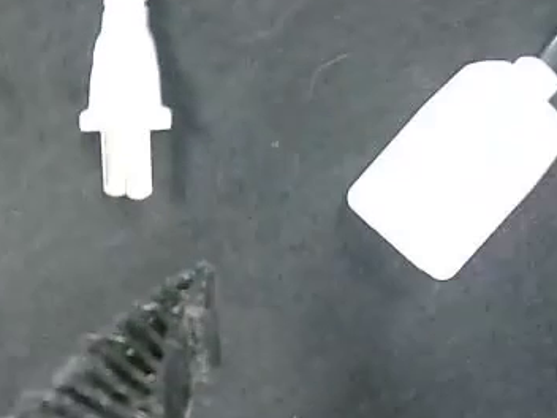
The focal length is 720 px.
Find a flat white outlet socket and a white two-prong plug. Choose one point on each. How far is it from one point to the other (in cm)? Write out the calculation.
Flat white outlet socket: at (461, 163), depth: about 17.5 cm
White two-prong plug: at (127, 94), depth: about 17.0 cm
Gap in the image plane: about 8.2 cm
Depth gap = 17.5 - 17.0 = 0.5 cm
Distance = sqrt(gap in the image plane^2 + depth gap^2) = sqrt(8.2^2 + 0.5^2) = 8.2 cm
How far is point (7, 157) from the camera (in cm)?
17.8
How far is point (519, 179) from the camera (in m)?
0.177
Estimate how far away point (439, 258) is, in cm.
17.9
